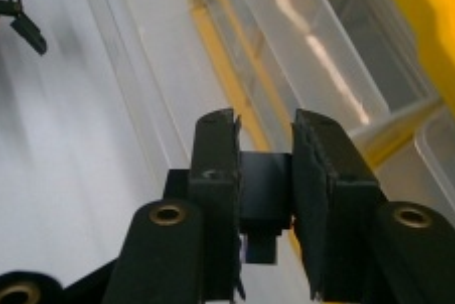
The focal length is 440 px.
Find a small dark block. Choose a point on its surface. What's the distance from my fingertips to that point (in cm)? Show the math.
Where the fingertips would meet: pixel (255, 138), depth: about 11.2 cm
Small dark block: pixel (258, 198), depth: about 10.4 cm
Forward = object depth - fingertip depth = 10.4 - 11.2 = -0.8 cm
Right of the fingertips: about 0.0 cm
Down from the fingertips: about 1.4 cm
Straight-line distance = sqrt(forward^2 + right^2 + down^2) = sqrt((-0.8)^2 + 0.0^2 + 1.4^2) = 1.6 cm
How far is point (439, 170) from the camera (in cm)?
14.4
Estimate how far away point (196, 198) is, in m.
0.076
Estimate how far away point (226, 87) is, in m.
0.459
